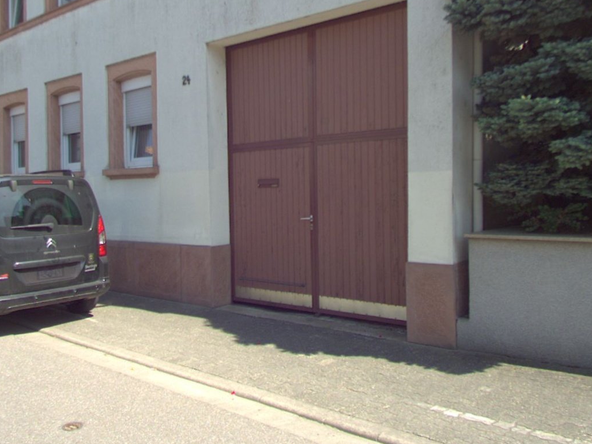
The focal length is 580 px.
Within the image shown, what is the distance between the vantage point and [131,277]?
843cm

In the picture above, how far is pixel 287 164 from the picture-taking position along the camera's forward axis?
7088 mm

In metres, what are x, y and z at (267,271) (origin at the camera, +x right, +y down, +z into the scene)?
(-0.38, 0.62, 7.38)

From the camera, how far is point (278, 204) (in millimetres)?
7215

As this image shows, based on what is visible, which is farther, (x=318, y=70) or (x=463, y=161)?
(x=318, y=70)

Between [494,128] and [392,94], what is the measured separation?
1367mm

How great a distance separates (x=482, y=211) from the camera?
19.3 ft

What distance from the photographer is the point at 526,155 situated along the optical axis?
22.3 ft

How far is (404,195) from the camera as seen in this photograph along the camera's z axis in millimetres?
6238

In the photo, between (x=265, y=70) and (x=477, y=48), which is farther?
(x=265, y=70)

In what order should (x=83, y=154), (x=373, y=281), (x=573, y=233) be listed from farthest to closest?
(x=83, y=154) → (x=373, y=281) → (x=573, y=233)

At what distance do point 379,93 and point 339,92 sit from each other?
481 millimetres

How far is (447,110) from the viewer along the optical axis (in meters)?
5.55

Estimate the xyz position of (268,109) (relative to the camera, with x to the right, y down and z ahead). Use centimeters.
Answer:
(-35, -138, 723)

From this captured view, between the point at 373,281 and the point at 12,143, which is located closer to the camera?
the point at 373,281

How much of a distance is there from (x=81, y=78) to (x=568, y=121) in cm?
733

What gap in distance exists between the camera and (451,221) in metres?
5.58

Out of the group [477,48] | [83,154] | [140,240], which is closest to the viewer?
[477,48]

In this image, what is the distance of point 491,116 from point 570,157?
103cm

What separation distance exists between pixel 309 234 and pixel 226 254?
1.30m

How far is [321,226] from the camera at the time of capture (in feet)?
22.5

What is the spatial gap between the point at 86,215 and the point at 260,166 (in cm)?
227

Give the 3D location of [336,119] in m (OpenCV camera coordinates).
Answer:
(0.46, -1.15, 6.66)
